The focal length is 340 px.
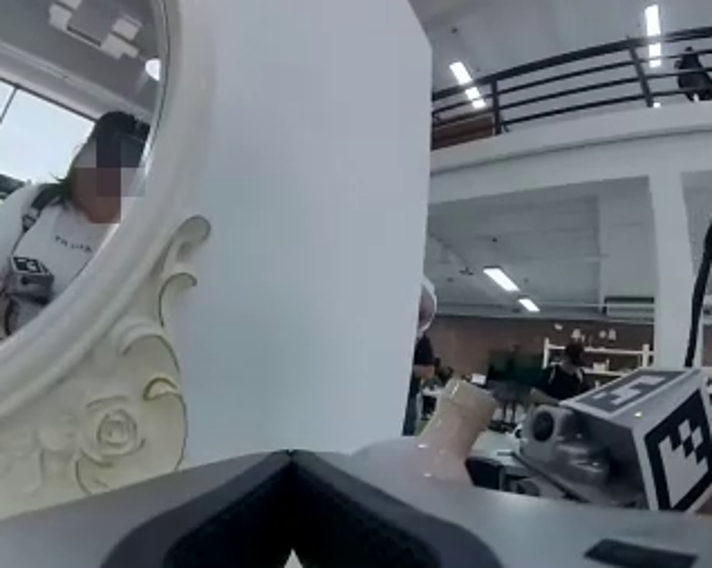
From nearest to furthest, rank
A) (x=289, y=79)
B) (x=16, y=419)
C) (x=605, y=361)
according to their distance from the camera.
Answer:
(x=16, y=419), (x=289, y=79), (x=605, y=361)

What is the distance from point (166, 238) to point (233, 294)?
0.134 meters

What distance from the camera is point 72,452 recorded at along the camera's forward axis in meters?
0.217

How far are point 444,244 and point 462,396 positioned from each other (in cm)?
452.3

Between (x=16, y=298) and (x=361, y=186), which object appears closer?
(x=16, y=298)

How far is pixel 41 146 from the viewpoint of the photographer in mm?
225

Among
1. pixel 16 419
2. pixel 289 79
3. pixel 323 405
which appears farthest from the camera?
pixel 323 405

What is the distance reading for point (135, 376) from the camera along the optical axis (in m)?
0.275

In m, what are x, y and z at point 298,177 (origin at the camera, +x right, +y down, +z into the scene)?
(-0.085, -0.164, 0.500)

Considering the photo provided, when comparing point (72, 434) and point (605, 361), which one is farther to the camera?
point (605, 361)

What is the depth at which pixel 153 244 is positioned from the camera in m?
0.280

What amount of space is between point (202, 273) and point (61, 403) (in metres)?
0.208

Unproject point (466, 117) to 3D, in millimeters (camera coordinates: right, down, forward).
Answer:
(1139, -1643, 3159)

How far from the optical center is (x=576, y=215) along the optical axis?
10.401 feet

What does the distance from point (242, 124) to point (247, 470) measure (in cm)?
44.0

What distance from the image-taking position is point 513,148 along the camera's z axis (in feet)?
8.492

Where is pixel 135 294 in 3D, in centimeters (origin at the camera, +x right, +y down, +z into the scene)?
(-20.3, 1.0, 27.2)

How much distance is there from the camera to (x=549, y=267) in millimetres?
4700

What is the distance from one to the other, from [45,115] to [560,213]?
3.849m

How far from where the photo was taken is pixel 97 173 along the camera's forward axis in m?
0.256

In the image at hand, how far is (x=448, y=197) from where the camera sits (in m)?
2.995

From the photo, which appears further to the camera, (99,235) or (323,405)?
(323,405)

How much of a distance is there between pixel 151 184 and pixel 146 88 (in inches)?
4.96
